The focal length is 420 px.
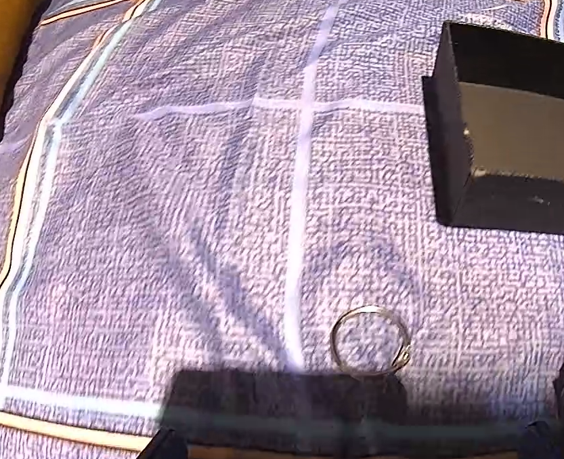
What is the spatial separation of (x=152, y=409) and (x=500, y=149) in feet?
0.645

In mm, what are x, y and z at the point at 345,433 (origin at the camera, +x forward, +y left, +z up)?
(133, -21, -72)

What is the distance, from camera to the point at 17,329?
0.172m

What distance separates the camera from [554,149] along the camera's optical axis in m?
0.182

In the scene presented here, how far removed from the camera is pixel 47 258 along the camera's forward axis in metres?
0.188

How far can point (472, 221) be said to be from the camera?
163mm

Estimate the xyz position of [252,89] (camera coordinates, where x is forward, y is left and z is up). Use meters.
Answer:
(0.214, 0.017, 0.075)

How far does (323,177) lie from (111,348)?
0.387 feet

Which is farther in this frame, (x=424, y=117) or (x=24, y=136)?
(x=24, y=136)

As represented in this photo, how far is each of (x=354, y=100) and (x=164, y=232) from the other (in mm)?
113

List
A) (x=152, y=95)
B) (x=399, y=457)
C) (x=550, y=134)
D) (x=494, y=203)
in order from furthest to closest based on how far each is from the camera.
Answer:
(x=152, y=95) → (x=550, y=134) → (x=494, y=203) → (x=399, y=457)

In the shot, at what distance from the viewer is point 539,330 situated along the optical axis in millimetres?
142

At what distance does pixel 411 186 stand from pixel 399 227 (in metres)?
0.022

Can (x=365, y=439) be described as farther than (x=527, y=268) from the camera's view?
No

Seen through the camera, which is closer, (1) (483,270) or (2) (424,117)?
(1) (483,270)

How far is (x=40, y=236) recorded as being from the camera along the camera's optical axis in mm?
197

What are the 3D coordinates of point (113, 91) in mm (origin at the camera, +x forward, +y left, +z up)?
(236, 107, 88)

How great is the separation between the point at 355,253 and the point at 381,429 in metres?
0.070

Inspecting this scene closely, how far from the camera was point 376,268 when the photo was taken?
0.530 feet

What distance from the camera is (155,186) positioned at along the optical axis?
19.3 cm

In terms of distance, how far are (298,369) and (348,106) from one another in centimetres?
13.0

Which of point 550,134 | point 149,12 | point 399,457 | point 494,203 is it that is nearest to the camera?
point 399,457

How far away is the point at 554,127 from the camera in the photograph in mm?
188
